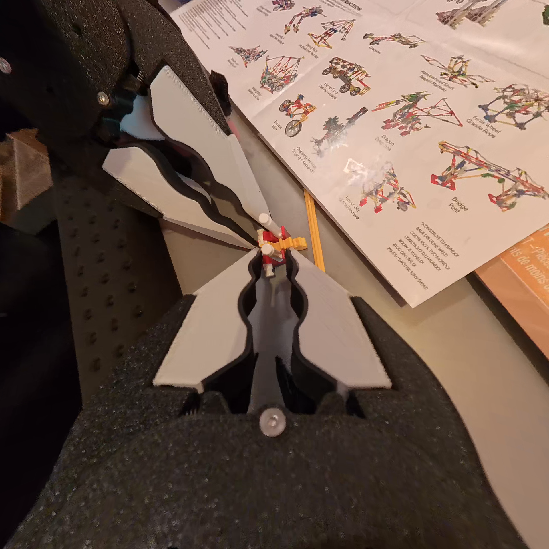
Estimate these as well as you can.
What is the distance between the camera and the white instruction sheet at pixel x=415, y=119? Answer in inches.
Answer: Roughly 5.8in from the viewpoint.
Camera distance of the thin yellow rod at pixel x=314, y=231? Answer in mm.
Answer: 162mm or so.
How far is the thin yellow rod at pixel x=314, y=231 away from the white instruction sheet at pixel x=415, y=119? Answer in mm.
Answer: Straight line: 94mm.
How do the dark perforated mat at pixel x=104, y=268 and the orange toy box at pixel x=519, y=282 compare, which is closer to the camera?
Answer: Going with the orange toy box.
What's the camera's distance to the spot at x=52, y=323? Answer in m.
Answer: Depth: 0.214m.
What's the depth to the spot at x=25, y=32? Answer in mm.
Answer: The camera is 102mm from the spot at x=25, y=32.
